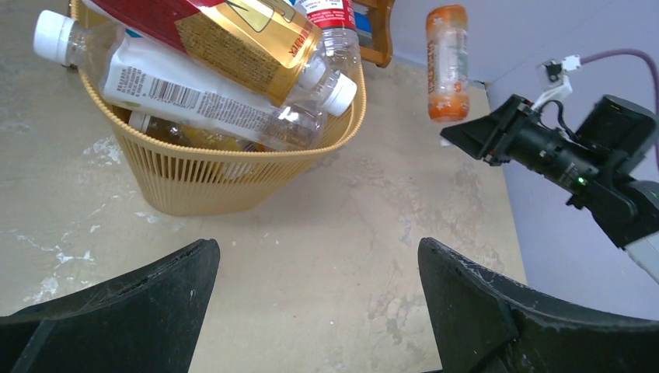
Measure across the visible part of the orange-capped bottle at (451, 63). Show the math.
True span: about 5.8 cm
Edges: (428, 64), (466, 63)
Span in the image = sqrt((466 - 428)^2 + (64 - 63)^2) = 38 px
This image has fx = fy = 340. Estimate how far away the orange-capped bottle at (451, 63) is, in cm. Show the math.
Distance from the camera = focal length * true span / span in the image = 340 * 5.8 / 38 = 51.9 cm
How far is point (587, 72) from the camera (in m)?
0.77
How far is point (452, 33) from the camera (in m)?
0.51
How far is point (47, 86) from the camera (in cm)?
48.7
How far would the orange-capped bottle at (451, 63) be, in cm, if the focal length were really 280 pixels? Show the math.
Distance from the camera = focal length * true span / span in the image = 280 * 5.8 / 38 = 42.7 cm
